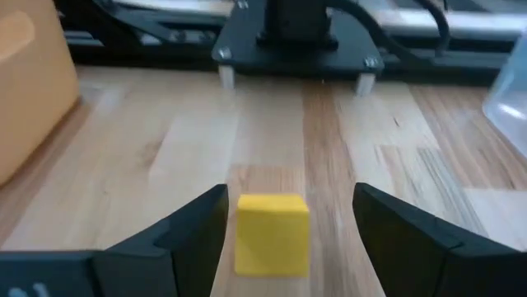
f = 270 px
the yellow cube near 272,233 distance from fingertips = 2 cm
